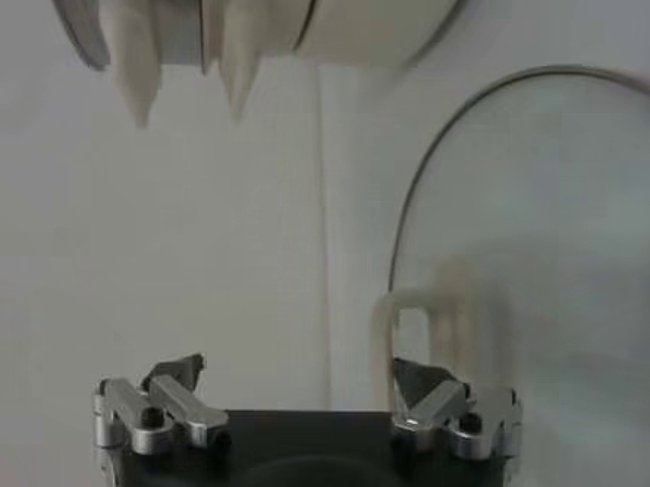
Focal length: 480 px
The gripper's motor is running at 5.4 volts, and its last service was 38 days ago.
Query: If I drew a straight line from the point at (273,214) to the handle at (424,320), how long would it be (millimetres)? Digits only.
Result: 281
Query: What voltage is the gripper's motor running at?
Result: The gripper's motor is running at 5.4 volts.
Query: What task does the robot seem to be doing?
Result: It seems to be reaching for the pale loop-shaped handle, perhaps to grasp it.
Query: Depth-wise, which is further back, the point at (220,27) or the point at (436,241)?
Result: point at (436,241)
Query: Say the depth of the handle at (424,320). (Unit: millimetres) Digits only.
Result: 360
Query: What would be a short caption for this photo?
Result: Robot gripper near a pale loop-shaped handle
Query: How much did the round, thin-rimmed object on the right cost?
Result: Can't tell from the photo
